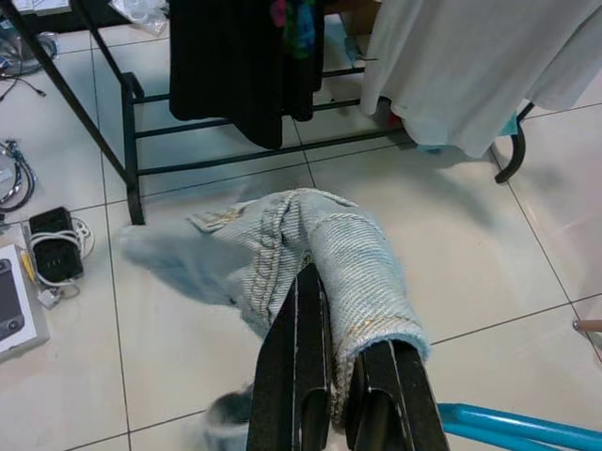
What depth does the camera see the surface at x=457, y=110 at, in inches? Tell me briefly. The surface at x=457, y=110 sits 34.1 in from the camera.
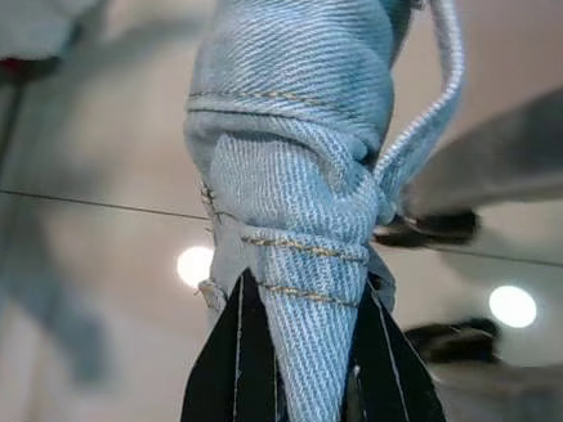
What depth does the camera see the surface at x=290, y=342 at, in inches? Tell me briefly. The surface at x=290, y=342 sits 2.9 in from the camera.
